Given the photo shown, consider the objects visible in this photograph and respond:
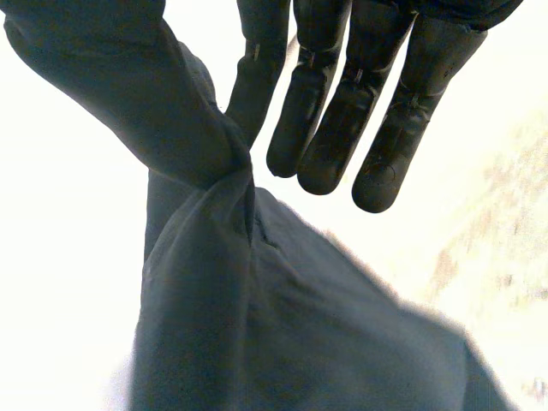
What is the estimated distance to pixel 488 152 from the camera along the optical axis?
1.690 ft

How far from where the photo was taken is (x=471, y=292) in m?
0.49

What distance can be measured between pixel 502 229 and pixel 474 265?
64 millimetres

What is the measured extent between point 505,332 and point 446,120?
335 millimetres

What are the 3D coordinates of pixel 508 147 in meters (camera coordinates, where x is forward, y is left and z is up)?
(0.499, -0.354, 0.082)

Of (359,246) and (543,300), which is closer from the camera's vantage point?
(543,300)

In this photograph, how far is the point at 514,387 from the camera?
44.5cm

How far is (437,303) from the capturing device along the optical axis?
0.52 meters

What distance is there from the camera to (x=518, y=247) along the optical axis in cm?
47.0

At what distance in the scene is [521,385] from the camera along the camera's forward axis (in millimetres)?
441

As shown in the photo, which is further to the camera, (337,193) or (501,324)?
(337,193)

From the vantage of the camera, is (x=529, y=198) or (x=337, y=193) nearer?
(x=529, y=198)

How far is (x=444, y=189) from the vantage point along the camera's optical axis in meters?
0.55

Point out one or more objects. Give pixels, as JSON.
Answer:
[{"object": "shorts", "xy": [282, 325]}]

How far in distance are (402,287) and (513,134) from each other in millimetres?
289

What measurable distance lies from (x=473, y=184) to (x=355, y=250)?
22.2 cm

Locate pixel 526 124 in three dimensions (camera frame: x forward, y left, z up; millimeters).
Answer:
(490, -375, 115)

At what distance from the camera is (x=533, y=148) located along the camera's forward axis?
480 millimetres
